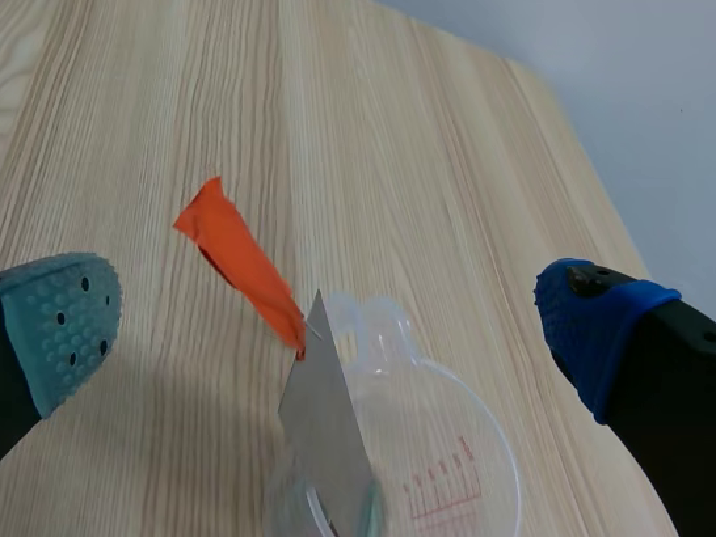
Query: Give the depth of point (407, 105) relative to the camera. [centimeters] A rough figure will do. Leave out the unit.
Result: 50
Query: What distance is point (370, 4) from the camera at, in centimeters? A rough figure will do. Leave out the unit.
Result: 59
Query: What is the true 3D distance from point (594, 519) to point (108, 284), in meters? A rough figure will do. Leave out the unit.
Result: 0.33
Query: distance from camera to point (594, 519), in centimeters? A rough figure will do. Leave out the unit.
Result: 32
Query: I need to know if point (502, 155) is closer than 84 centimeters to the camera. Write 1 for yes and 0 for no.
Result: 1
